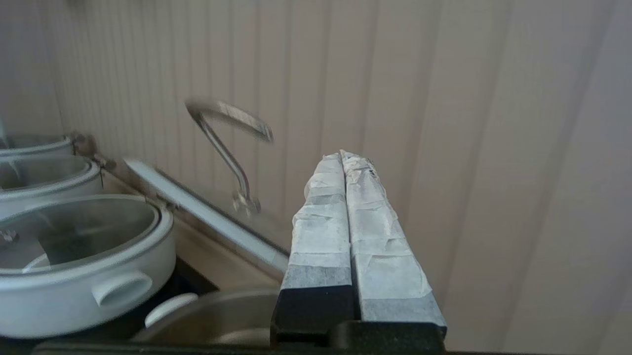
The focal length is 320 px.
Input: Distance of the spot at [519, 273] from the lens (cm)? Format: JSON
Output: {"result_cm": 33.7}
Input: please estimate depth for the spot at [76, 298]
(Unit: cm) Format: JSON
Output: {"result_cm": 47.9}
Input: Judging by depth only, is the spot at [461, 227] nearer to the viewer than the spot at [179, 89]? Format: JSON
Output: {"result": true}
